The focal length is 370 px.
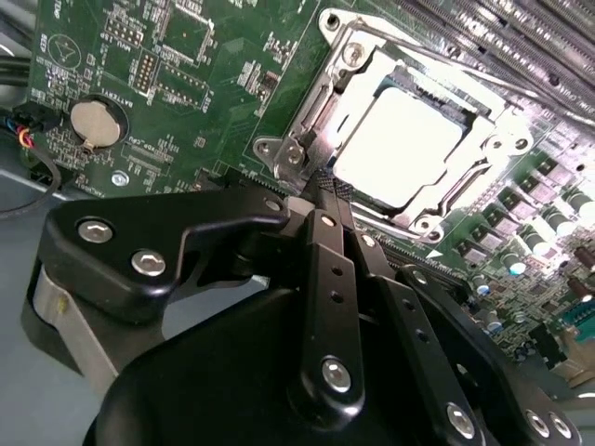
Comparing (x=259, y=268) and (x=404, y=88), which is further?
(x=404, y=88)

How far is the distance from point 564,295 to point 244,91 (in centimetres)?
20.3

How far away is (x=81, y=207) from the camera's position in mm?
77

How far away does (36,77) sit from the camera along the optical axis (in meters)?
0.147

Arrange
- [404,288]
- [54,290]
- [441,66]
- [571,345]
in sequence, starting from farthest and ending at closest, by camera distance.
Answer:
[571,345], [441,66], [404,288], [54,290]

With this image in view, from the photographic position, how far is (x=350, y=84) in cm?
13.7

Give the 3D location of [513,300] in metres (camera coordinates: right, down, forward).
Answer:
(0.124, 0.045, 0.208)

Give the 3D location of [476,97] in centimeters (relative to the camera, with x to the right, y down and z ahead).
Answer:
(7.0, -4.8, 14.3)

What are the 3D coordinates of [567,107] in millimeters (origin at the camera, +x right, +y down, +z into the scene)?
(107, -45, 144)

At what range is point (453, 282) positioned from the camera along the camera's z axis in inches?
7.67

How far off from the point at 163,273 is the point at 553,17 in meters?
0.151

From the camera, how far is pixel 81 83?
0.147m

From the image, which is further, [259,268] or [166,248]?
[259,268]

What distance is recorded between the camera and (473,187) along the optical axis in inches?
6.41

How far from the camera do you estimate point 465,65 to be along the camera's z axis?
0.448 ft

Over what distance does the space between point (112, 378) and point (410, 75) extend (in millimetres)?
133

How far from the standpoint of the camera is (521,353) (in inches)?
9.00

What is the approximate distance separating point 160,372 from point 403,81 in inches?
5.00

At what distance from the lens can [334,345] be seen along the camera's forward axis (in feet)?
0.224

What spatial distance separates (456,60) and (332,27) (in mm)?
48

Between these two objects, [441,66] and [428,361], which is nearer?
[428,361]

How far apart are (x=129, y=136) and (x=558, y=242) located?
0.211m

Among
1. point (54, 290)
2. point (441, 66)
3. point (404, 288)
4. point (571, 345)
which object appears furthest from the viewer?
point (571, 345)
